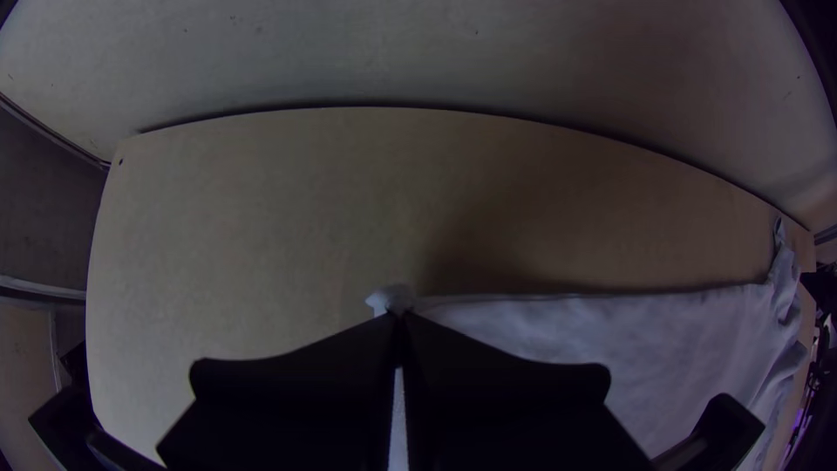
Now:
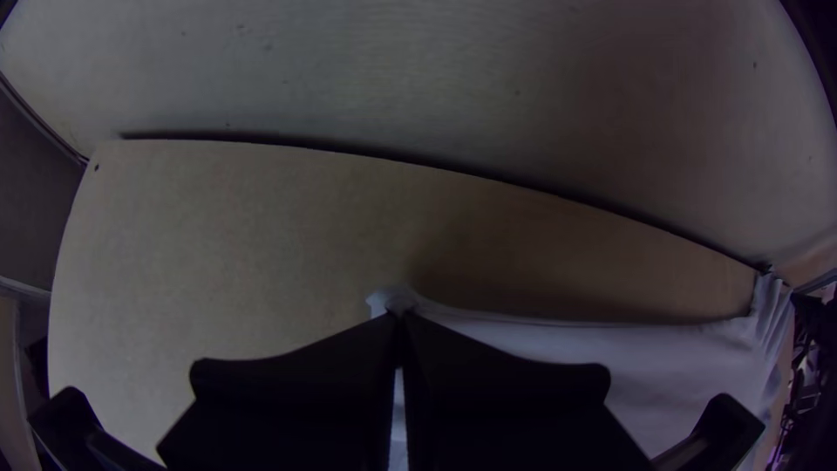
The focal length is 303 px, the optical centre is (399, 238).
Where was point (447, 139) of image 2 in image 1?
[427, 83]
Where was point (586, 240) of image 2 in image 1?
[572, 161]
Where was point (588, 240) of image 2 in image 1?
[575, 161]
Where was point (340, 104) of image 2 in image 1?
[329, 66]
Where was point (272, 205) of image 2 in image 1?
[279, 158]
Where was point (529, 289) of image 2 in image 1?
[517, 206]
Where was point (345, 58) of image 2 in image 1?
[325, 27]
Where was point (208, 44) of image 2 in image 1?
[208, 35]
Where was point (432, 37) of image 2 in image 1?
out of view
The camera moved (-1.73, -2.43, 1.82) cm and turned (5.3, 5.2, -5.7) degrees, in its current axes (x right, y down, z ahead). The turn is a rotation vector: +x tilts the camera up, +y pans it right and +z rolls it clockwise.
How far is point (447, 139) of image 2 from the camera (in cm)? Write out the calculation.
Match in image 1: (427, 83)
Lens distortion: too large to triangulate
Estimated depth ~ 17.0 cm
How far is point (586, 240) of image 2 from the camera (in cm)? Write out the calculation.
Match in image 1: (572, 161)
Lens distortion: too large to triangulate
Estimated depth ~ 16.4 cm
